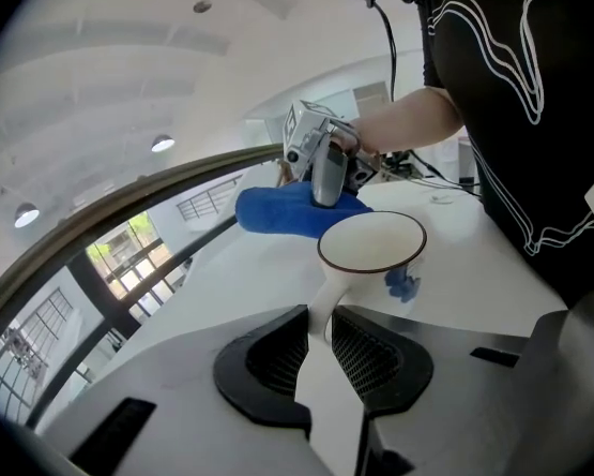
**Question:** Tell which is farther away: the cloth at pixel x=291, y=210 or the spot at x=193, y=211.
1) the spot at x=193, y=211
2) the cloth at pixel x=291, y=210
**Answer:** 1)

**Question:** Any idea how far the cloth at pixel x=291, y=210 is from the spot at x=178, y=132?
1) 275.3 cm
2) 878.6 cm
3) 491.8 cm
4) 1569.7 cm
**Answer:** 3)

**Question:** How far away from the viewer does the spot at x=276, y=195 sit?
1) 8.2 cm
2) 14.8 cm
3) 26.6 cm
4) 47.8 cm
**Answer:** 2)

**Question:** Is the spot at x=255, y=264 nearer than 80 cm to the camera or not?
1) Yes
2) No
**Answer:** 1)

